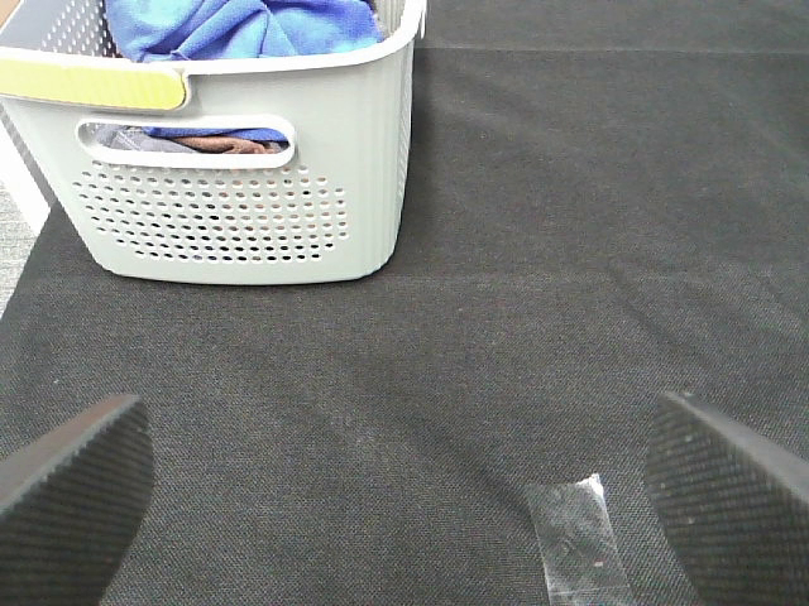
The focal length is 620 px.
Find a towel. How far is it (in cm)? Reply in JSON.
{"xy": [242, 25], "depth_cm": 55.0}
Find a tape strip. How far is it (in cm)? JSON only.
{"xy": [575, 532], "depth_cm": 35.3}
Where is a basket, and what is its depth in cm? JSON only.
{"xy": [254, 190], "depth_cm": 38.5}
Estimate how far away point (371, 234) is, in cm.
43.8
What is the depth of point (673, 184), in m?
0.548
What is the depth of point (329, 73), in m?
0.324
